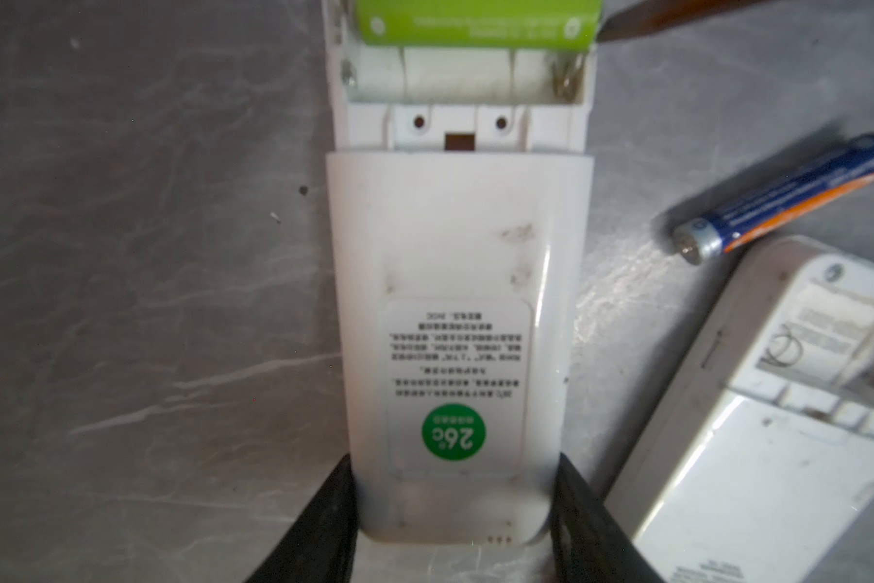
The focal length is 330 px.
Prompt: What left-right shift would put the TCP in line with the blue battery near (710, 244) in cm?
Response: 5.9 cm to the right

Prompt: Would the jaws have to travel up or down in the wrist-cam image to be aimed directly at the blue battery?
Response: Up

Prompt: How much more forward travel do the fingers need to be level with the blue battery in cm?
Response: 0.8 cm

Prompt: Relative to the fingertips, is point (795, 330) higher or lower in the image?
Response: Higher

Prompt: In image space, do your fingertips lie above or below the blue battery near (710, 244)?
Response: Below

